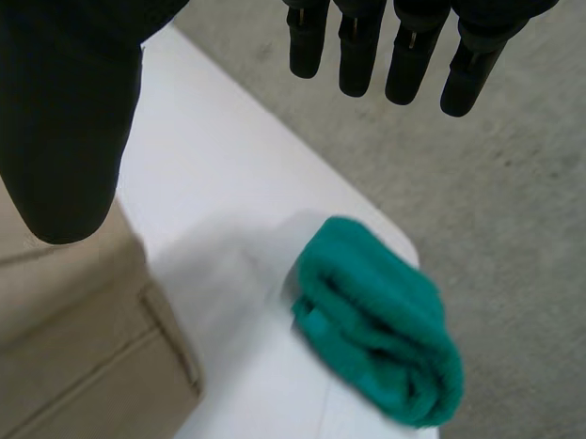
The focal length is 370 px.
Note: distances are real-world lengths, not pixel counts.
<question>What is the direct line distance between pixel (x=386, y=396) and pixel (x=539, y=275)?</question>
<answer>approximately 53.4 centimetres</answer>
<question>Report the depth value at pixel (x=267, y=364).</question>
<answer>approximately 26.8 centimetres</answer>
<question>What is the Euclidean distance between pixel (x=137, y=399) and pixel (x=267, y=364)?</question>
<answer>approximately 9.8 centimetres</answer>
<question>Tell me the distance from the camera to pixel (x=137, y=399).</question>
<answer>approximately 19.5 centimetres</answer>
